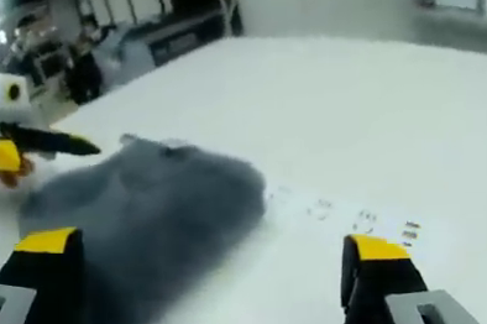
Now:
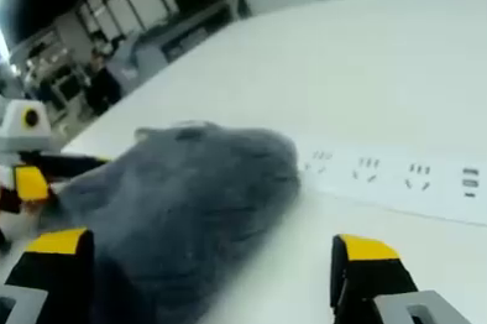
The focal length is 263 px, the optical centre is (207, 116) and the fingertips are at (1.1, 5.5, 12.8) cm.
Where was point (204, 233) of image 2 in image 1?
[179, 244]
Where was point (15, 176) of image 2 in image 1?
out of view
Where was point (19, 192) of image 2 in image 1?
out of view
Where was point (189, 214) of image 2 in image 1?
[168, 225]
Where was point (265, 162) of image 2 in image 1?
[237, 190]
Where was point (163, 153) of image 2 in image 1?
[148, 165]
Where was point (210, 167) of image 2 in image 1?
[190, 186]
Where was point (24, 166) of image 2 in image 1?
[2, 138]
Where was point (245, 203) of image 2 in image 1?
[216, 223]
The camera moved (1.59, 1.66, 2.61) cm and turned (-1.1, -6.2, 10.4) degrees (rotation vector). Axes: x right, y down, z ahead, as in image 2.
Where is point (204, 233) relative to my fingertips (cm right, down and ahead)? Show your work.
Same point in image 1: (179, 244)
Lens distortion: significant, but it mostly cancels in the depth
With the camera's turn undone = (179, 244) rotated by (1.1, 6.2, -10.4) degrees = (230, 238)
Disparity in x = 230 − 204 = 26 px
Pixels from centre = 230 − 207 = 23 px
Depth = (focal length × move right − pixels from centre × move ahead) / disparity = (263 × 1.59 − 23 × 2.61) / 26 = (418.17 − 60.03) / 26 = 358.14 / 26 = 13.8 cm
Right of the camera ≈ -0.2 cm
Down from the camera ≈ 6.6 cm
Offset = (right, down, depth) − fingertips = (-0.2, 6.6, 13.8) − (1.1, 5.5, 12.8) = (-1.3, 1.1, 1.0) cm
Between the fingers? maybe
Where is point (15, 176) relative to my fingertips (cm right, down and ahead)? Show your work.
Same point in image 1: out of view, so can't triangulate
Depth by eye ≈ 21.5 cm
Right of the camera ≈ -20.1 cm
Down from the camera ≈ 6.2 cm
Offset = (right, down, depth) − fingertips = (-20.1, 6.2, 21.5) − (1.1, 5.5, 12.8) = (-21.2, 0.7, 8.7) cm
Between the fingers? no
